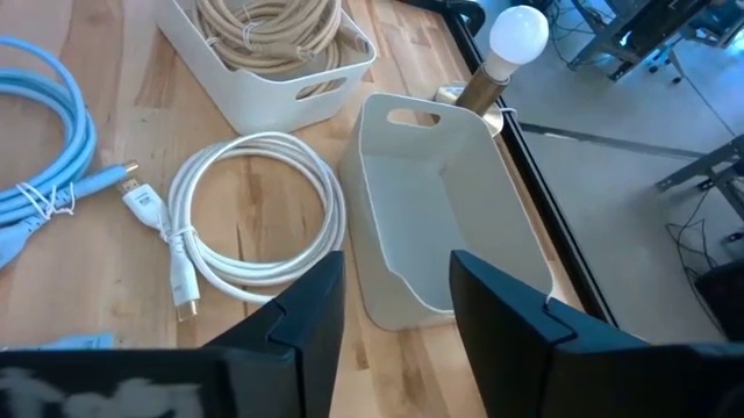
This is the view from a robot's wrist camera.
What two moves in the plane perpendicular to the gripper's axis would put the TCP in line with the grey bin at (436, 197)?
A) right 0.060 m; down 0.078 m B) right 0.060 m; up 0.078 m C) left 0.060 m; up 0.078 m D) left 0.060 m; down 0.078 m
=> A)
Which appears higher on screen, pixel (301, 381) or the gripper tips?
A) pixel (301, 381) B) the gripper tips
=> B)
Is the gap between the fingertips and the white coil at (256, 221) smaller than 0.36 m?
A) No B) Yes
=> B)
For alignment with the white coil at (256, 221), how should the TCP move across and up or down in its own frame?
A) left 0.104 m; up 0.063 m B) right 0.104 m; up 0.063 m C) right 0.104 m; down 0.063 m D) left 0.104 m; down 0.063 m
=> D)
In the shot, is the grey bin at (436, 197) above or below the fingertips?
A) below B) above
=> B)
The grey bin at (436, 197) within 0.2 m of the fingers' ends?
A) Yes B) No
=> B)
